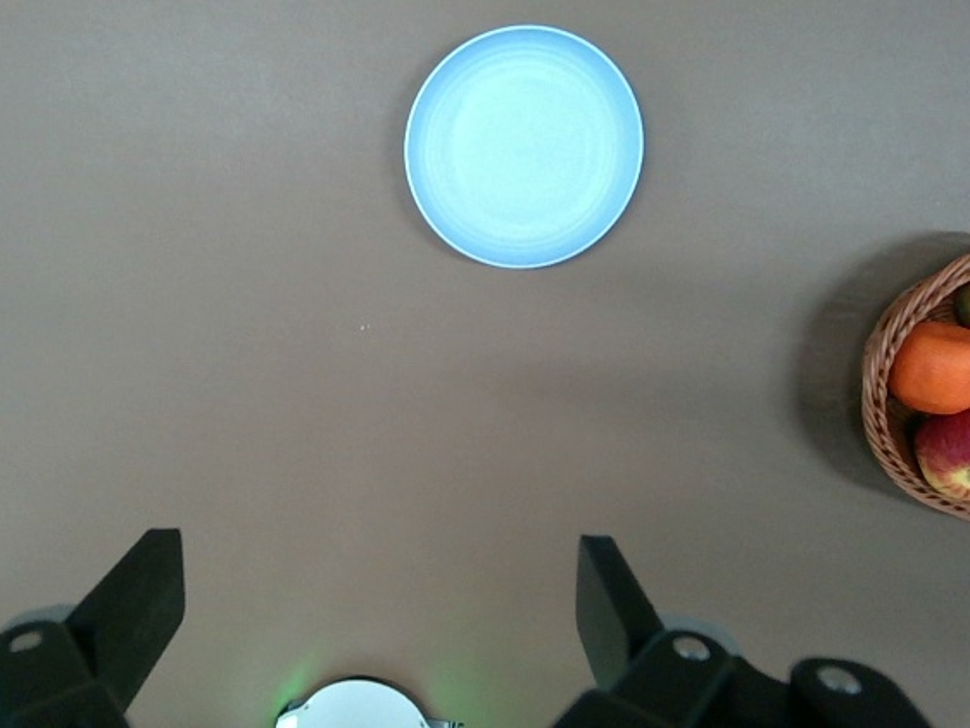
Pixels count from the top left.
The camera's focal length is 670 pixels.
1. Hey, how wide's the light blue plate?
My estimate is 199 millimetres.
2. Compute the depth of the red apple at pixel (941,444) in camera coordinates.
About 543 millimetres.
